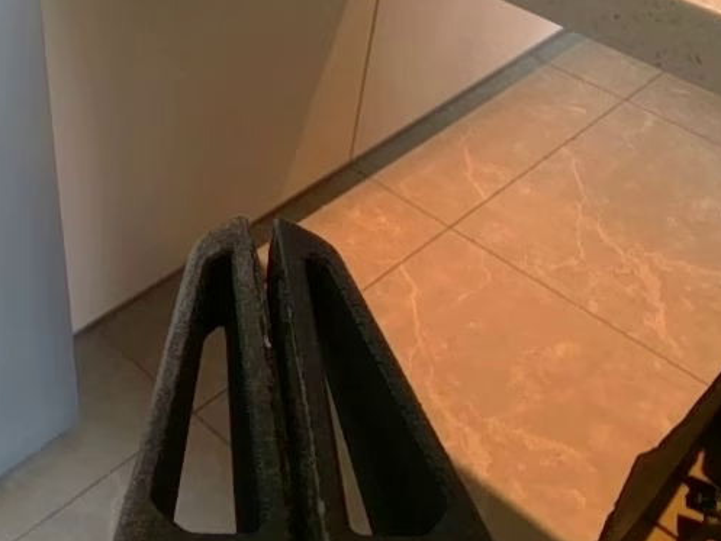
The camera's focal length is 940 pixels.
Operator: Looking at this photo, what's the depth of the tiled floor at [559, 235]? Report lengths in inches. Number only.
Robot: 65.6
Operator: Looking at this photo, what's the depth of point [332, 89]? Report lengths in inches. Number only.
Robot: 56.1
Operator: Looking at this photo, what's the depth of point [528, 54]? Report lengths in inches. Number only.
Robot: 80.2
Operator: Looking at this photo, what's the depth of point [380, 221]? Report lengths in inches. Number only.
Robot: 64.1
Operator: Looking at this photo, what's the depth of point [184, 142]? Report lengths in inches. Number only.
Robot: 47.4
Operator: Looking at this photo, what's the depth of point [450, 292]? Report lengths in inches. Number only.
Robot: 60.4
